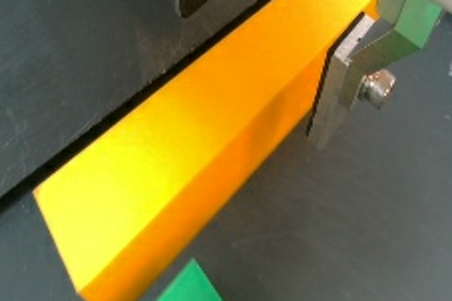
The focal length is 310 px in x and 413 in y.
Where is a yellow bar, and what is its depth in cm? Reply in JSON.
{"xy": [120, 210], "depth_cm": 11.0}
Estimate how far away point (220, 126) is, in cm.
12.9
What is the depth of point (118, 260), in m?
0.105
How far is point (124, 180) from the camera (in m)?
0.116
